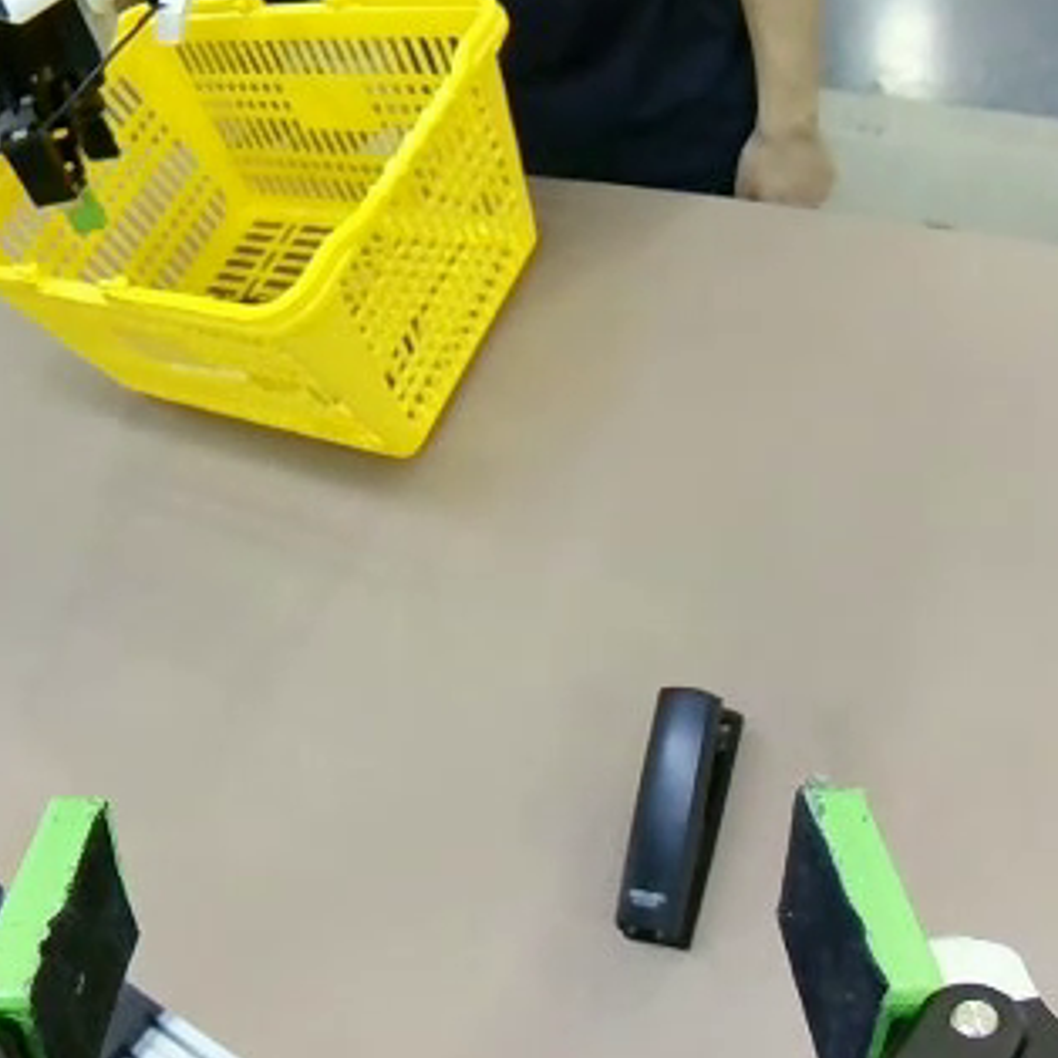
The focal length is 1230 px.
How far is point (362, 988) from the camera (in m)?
0.580
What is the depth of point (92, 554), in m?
0.826
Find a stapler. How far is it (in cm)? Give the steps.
Location: (672, 813)
Endpoints: (650, 941), (704, 691)
Size in the image = sqrt((704 - 650)^2 + (941 - 691)^2) = 256 px
Physical size: about 11.6 cm
Distance = focal length * physical size / size in the image = 1230 * 11.6 / 256 = 55.7 cm
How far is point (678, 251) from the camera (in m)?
0.765
